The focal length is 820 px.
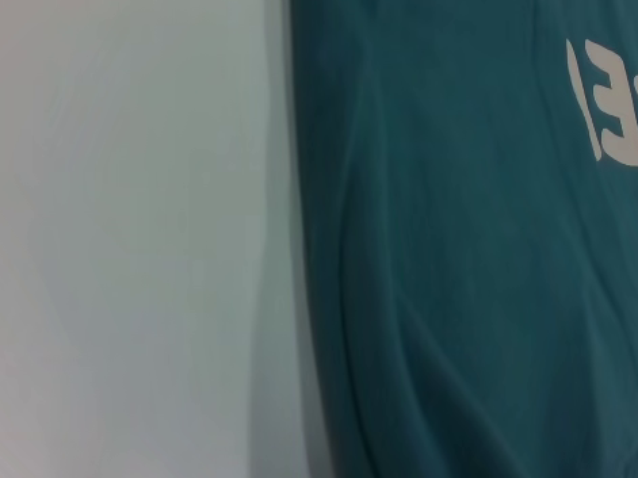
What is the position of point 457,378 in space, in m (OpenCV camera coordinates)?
(0.035, 0.036, 0.212)

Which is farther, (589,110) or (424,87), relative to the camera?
(589,110)

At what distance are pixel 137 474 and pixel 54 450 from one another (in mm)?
17

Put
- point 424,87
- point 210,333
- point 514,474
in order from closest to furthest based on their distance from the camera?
1. point 210,333
2. point 514,474
3. point 424,87

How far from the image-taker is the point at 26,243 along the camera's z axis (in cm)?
15.2

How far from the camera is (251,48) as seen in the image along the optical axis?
0.208m

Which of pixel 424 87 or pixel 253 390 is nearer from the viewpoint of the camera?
pixel 253 390

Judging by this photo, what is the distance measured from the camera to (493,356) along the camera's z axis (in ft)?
0.770

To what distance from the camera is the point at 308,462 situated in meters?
0.186

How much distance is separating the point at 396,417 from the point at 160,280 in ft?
0.212

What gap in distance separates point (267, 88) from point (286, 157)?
18mm

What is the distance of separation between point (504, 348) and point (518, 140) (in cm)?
7.7

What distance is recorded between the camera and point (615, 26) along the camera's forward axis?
0.369 metres

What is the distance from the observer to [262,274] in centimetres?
19.1

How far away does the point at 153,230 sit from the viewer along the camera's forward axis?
0.566ft

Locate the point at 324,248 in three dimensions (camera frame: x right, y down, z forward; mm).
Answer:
(1, 2, 203)

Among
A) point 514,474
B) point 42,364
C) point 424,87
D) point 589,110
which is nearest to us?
point 42,364

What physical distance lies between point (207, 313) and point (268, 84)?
6.5 cm

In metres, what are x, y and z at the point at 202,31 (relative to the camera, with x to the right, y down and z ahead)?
(-0.028, -0.050, 0.198)

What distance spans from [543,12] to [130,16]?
19.1 centimetres

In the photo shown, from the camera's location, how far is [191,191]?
0.599ft

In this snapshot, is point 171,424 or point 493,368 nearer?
point 171,424

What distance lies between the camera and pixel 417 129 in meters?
0.241
